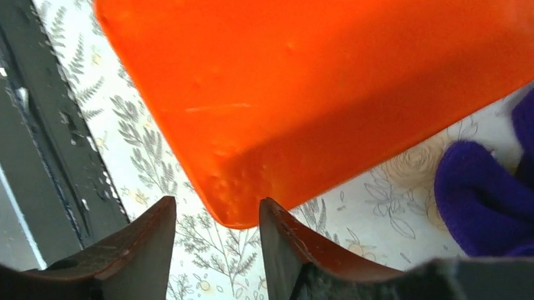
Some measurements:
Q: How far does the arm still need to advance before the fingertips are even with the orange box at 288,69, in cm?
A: approx. 7.1 cm
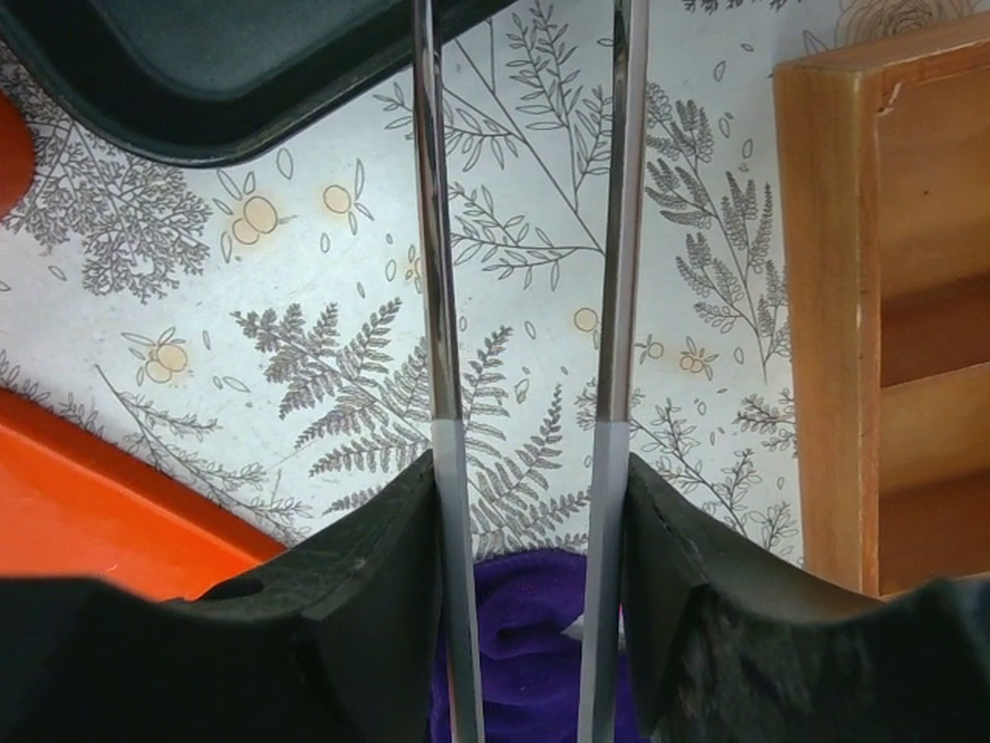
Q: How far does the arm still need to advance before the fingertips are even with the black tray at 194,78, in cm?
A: approx. 10.1 cm
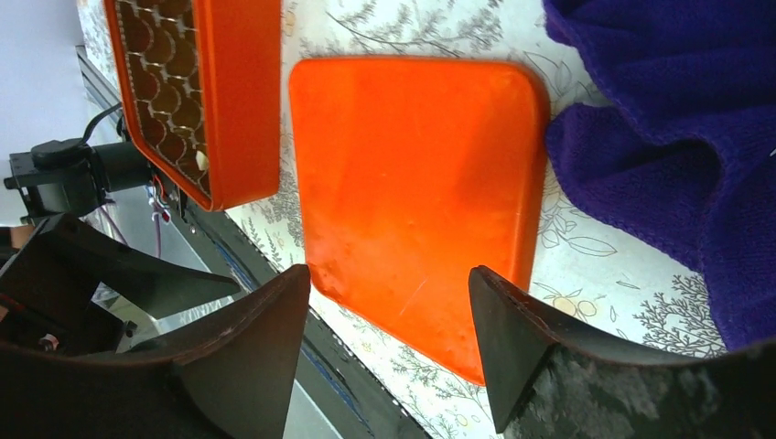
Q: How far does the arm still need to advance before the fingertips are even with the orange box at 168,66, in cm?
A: approx. 23.0 cm
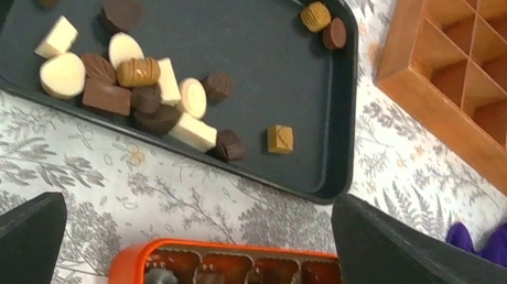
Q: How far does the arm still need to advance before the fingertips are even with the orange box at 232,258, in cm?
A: approx. 8.0 cm
